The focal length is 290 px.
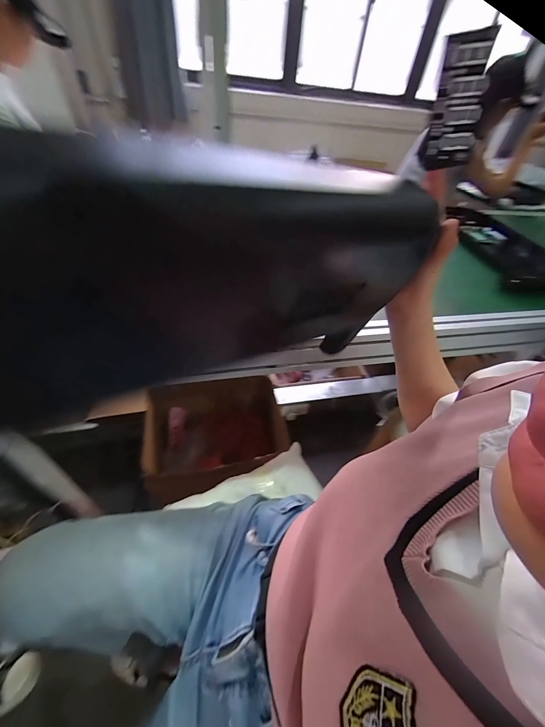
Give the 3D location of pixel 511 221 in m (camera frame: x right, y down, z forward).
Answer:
(0.983, -0.584, 1.180)

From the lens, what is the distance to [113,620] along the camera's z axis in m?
0.38

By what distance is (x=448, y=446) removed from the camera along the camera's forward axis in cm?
23.1

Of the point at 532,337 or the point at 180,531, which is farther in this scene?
the point at 532,337

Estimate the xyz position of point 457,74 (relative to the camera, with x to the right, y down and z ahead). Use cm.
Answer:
(15.9, -24.9, 24.7)

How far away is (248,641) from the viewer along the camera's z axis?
0.28 m

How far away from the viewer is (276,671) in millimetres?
229

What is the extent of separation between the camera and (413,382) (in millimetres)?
413

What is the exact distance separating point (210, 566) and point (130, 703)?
0.52m

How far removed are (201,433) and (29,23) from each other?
1.29m

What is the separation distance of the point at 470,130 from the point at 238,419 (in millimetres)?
931

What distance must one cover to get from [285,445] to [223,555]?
0.68 meters

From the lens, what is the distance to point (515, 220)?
118.5cm

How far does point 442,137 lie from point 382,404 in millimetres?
1040

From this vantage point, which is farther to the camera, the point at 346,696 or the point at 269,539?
the point at 269,539

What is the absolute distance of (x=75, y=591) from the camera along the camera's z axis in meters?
0.38

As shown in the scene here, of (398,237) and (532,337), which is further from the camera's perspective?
(532,337)

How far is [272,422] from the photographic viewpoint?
41.99 inches

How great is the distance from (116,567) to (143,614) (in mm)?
71

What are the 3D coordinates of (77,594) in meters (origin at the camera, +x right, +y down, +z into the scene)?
(-0.256, 0.303, 0.376)

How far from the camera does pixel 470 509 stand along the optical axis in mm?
168

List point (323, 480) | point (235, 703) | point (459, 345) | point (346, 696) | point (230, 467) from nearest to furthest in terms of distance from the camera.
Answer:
point (346, 696), point (235, 703), point (459, 345), point (230, 467), point (323, 480)

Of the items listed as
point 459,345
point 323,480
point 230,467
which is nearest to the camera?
point 459,345
